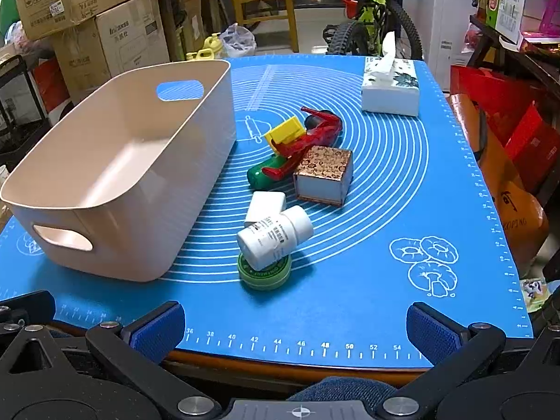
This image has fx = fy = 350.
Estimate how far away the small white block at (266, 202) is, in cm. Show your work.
Physical span ≈ 4.1 cm
Endpoints: (248, 210), (284, 195)
Span in pixels = √((284 − 248)² + (210 − 195)²) = 39 px
Depth = focal length × physical span ÷ span in pixels = 350 × 4.1 ÷ 39 = 36.8 cm
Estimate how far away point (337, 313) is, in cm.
28.8
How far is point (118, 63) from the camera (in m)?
0.963
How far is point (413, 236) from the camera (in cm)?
34.1
